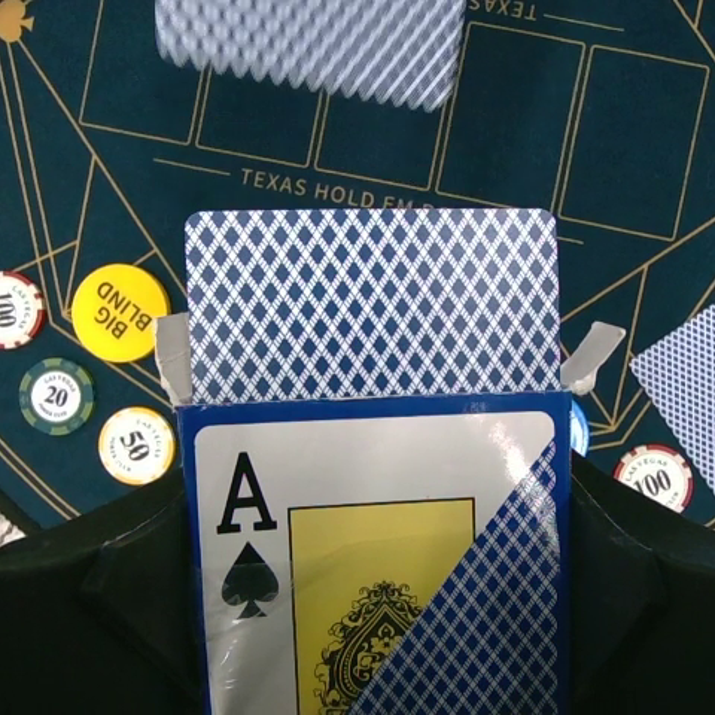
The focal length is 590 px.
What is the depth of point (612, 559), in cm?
8.0
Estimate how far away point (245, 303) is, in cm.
9.6
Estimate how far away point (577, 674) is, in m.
0.099
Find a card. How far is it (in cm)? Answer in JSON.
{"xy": [343, 510], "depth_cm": 9.6}
